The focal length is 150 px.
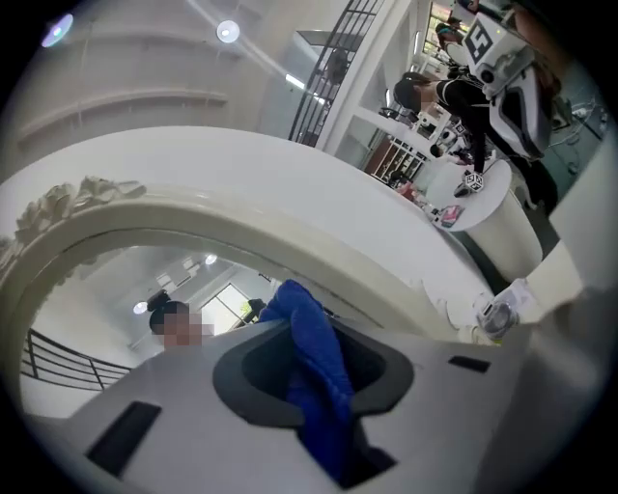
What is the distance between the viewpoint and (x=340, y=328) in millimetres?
88

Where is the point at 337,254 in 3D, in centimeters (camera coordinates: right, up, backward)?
(2.8, -0.9, -14.3)

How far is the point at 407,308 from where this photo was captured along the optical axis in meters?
0.122

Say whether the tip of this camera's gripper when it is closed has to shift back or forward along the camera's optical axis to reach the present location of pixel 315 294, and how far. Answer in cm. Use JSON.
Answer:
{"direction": "forward", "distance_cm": 4.6}

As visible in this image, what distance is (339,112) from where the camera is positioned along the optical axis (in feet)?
8.300

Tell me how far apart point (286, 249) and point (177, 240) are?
130 mm

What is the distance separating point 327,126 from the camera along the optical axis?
8.911 feet

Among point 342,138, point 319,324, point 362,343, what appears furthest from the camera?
point 342,138

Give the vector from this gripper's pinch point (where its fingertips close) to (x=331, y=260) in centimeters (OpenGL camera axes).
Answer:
(1.3, 4.0, -2.5)

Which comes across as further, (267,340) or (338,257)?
(338,257)

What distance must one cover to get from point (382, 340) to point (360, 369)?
0.022m

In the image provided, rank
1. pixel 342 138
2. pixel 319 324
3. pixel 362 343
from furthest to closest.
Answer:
pixel 342 138, pixel 319 324, pixel 362 343

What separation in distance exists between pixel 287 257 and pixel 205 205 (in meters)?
0.100

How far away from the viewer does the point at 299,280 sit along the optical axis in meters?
0.154

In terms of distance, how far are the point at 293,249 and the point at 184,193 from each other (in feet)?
0.446

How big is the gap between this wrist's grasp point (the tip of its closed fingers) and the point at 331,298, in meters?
0.044

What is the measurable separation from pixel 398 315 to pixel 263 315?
0.125 m

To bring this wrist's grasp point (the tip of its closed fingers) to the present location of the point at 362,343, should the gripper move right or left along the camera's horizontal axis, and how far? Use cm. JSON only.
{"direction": "right", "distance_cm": 2.1}

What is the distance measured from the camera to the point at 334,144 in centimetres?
290.5

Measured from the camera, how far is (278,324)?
90 mm

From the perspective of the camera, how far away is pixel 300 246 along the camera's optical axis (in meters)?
0.135

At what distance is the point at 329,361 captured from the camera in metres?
0.071

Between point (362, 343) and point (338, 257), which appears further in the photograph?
point (338, 257)

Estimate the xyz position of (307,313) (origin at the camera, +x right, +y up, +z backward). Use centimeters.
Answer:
(-0.1, -4.6, -9.4)

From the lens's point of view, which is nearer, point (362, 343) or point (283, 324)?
point (362, 343)

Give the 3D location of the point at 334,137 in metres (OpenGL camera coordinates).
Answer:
(0.562, 2.456, -2.835)

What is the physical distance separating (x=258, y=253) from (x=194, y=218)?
7.5cm
